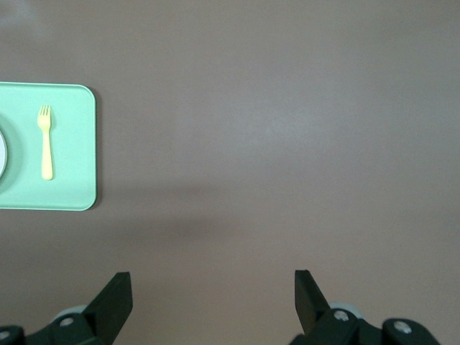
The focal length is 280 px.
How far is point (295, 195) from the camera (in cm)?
60.7
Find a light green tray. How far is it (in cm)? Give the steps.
Pixel: (70, 190)
Opposite edges: (48, 84), (48, 209)
Span in pixels = 209 - 84 = 125 px
True span: about 26.6 cm
Depth = focal length * true span / span in pixels = 280 * 26.6 / 125 = 59.6 cm
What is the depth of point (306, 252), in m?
0.62
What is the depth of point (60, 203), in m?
0.60
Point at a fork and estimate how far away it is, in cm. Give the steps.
Pixel: (44, 121)
Opposite edges: (43, 105), (46, 179)
Span in pixels = sqrt((46 - 43)^2 + (179 - 105)^2) = 74 px
True span: about 15.8 cm
Depth = focal length * true span / span in pixels = 280 * 15.8 / 74 = 59.8 cm
